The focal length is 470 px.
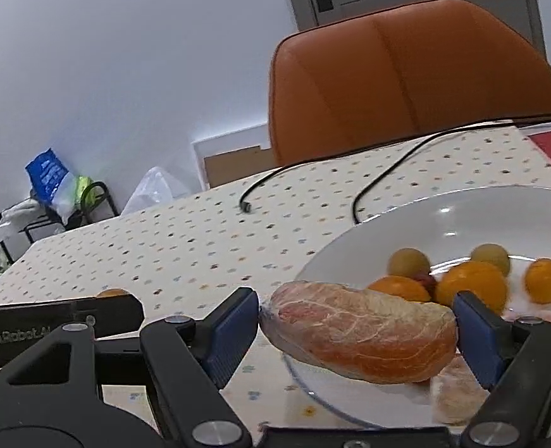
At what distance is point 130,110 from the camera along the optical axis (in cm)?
185.7

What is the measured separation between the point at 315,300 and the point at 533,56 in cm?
70.2

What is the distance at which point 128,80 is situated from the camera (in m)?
1.802

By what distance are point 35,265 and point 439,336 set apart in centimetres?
60.0

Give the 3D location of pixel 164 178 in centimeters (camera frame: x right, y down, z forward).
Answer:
(-42.9, -16.7, 178.4)

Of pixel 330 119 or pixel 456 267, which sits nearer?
pixel 456 267

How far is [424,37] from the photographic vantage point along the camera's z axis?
0.686 meters

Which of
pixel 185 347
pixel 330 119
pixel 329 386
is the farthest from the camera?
pixel 330 119

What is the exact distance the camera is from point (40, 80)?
1858 millimetres

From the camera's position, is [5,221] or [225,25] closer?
[225,25]

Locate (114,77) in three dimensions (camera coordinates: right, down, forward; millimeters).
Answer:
(-678, -579, 1803)

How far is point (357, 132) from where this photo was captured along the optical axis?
668 mm

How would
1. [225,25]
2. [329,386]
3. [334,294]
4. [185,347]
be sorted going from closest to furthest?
1. [185,347]
2. [334,294]
3. [329,386]
4. [225,25]

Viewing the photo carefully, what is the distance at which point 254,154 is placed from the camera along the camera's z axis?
70.38 inches

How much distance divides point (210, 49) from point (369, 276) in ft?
5.236

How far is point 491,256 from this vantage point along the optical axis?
253 mm

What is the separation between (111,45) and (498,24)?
155.9cm

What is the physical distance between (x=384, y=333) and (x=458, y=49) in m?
0.690

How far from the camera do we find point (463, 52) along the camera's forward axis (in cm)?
67.4

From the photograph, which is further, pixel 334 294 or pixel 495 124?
pixel 495 124

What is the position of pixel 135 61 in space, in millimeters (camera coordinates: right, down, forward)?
(-581, -630, 1763)

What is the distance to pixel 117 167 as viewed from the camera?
1977mm

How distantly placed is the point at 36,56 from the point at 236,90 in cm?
95.5
